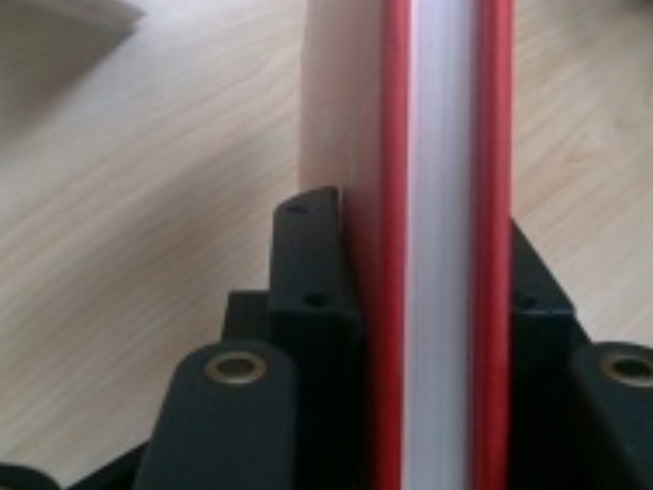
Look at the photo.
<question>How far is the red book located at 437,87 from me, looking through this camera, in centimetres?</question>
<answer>7.5 centimetres</answer>
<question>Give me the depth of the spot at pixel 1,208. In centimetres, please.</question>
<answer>29.9 centimetres</answer>
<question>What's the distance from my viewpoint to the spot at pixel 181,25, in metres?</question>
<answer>0.336 metres</answer>
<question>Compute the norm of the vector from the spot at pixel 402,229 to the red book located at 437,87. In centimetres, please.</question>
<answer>1.5 centimetres</answer>
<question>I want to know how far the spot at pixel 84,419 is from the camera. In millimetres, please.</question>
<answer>308 millimetres</answer>
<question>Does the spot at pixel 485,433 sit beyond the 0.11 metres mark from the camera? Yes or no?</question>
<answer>no</answer>
